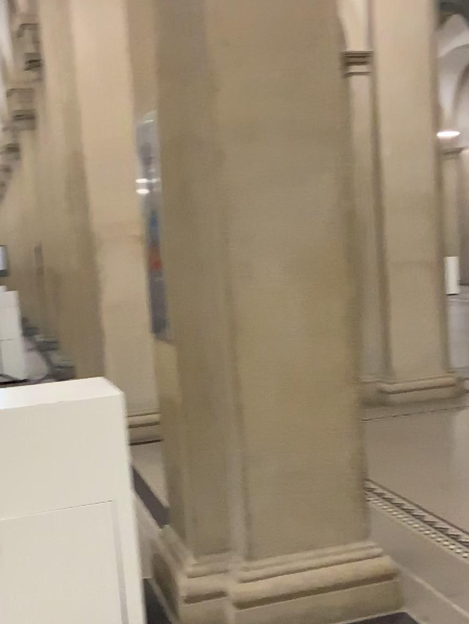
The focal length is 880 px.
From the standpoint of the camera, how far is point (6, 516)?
131 inches

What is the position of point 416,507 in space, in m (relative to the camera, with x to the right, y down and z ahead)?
(1.00, 1.08, 4.75)

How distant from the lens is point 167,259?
3.57 m

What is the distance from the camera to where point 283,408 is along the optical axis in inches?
138

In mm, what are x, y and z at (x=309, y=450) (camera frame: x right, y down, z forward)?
(300, 559, 3527)

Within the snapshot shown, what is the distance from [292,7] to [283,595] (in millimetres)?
2299

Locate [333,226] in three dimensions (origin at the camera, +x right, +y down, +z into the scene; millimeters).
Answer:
(392, -336, 3492)

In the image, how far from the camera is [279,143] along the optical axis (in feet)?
11.3

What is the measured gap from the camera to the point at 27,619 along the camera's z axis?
3363 millimetres

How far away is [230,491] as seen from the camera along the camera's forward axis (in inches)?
139

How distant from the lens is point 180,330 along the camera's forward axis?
362 centimetres

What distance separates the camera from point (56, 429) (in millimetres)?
3378

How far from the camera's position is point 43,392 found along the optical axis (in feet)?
11.5

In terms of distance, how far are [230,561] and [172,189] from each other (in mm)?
1513
